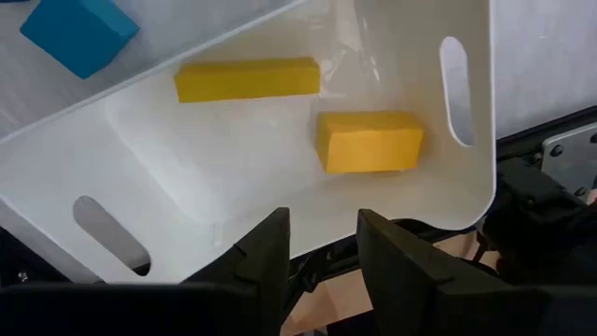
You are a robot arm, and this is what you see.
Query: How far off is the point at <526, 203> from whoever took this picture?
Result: 19.9 cm.
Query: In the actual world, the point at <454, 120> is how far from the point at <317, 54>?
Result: 12.0 cm.
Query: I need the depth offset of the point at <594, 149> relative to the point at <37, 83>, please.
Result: 6.2 cm.
